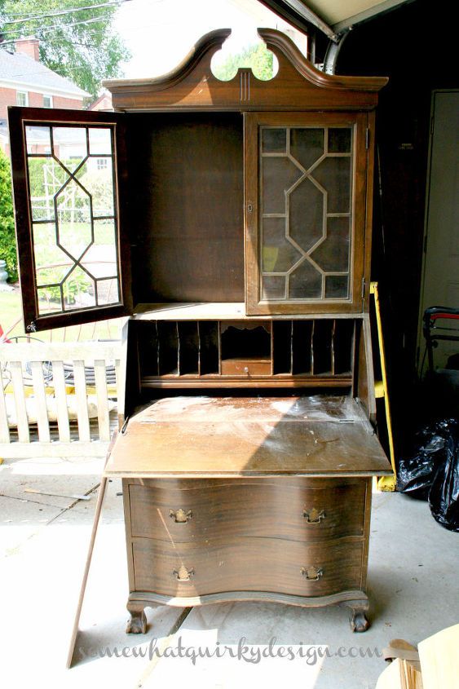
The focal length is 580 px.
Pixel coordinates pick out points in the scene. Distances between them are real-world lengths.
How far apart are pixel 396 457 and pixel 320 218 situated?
156 cm

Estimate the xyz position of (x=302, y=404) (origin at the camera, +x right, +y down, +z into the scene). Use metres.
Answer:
(0.30, 0.24, 2.38)

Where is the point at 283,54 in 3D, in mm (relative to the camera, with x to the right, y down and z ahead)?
(187, -1008, 2014)

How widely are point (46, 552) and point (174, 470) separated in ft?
3.78

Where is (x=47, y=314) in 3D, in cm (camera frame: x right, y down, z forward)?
(-65, -11, 208)

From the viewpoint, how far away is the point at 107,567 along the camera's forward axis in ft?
8.37

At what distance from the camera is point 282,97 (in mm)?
2049

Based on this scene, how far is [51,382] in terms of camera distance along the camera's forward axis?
3938 mm

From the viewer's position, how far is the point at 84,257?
217 cm

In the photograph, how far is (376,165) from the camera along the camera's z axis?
11.0ft

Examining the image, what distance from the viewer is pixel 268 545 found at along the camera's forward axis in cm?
209

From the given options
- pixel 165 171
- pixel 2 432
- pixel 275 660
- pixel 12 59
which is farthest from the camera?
pixel 12 59

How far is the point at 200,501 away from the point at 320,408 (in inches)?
24.8

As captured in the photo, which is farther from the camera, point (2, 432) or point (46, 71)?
point (46, 71)

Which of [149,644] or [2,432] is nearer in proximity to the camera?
[149,644]

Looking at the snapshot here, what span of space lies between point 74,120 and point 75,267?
20.2 inches

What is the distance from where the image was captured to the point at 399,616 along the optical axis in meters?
2.23

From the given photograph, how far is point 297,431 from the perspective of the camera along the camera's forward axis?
212 cm

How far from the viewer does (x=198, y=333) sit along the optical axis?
2.34 metres

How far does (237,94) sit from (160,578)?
5.77 feet

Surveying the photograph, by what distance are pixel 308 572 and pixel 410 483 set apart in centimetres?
116

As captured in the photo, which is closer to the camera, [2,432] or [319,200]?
[319,200]

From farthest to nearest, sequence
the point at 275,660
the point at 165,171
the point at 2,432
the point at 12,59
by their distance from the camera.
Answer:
the point at 12,59 > the point at 2,432 > the point at 165,171 > the point at 275,660
